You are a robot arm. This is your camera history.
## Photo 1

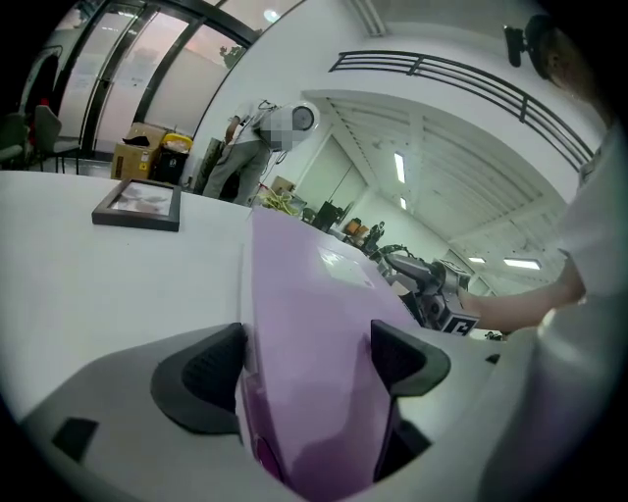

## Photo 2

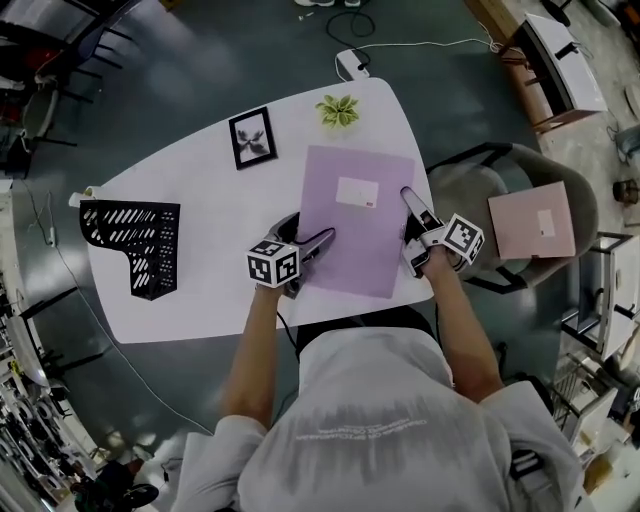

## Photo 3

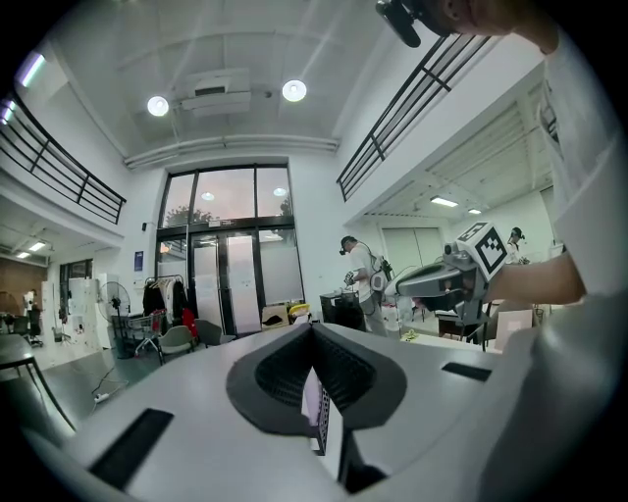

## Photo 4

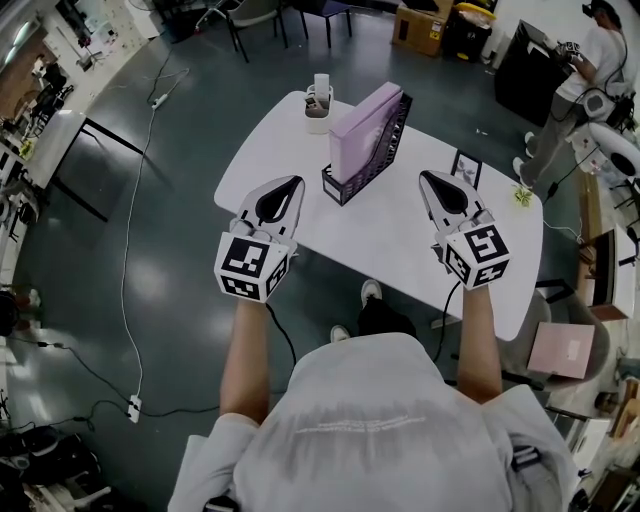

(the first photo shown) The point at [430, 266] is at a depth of 0.22 m.
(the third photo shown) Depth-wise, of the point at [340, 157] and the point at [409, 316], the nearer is the point at [409, 316].
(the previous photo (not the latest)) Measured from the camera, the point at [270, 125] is 3.34 m away.
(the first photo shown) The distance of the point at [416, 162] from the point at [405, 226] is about 3.07 m.
